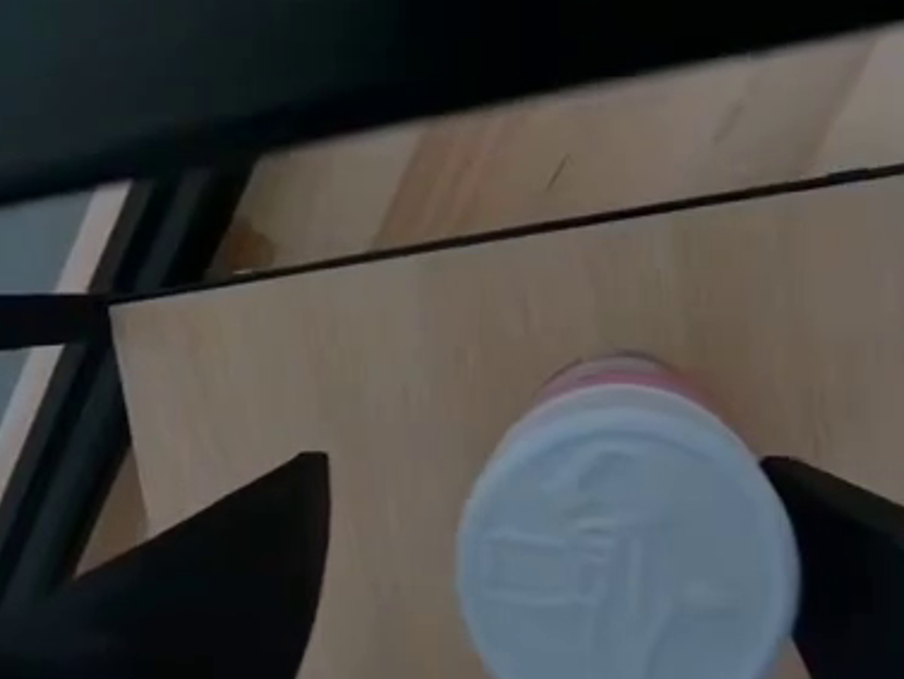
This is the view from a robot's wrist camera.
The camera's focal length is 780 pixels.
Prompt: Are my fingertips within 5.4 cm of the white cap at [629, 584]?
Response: Yes.

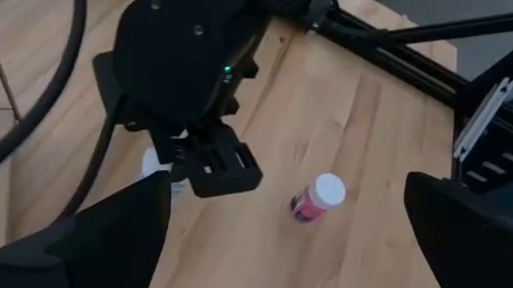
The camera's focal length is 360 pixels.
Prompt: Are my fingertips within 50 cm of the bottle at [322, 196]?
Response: Yes.

